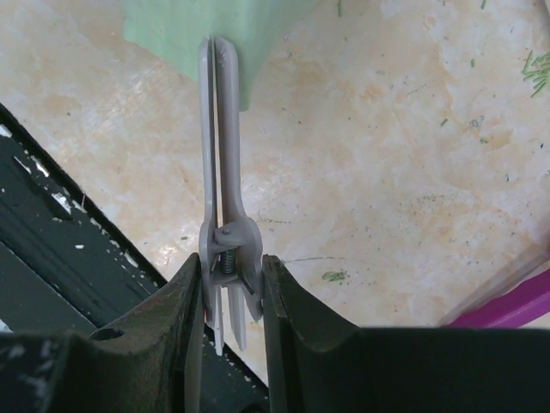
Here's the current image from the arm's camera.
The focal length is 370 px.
- Would you say point 223,361 lies more than 50cm from where the camera is? Return a boolean.
- false
- I'm trying to figure out if point 358,81 or point 140,311 is closer to the camera. Which?
- point 140,311
- Tell me how far into the scene point 310,119 sits, measured from the camera. (Unit: cm)
- 26.8cm
- Find the depth of point 285,31. (Unit: cm)
- 24.5cm
- How far away from the viewer does point 161,238 sit? (Unit: cm)
- 28.1cm
- At what distance from the camera does point 323,32 appear? (Unit: cm)
- 24.9cm
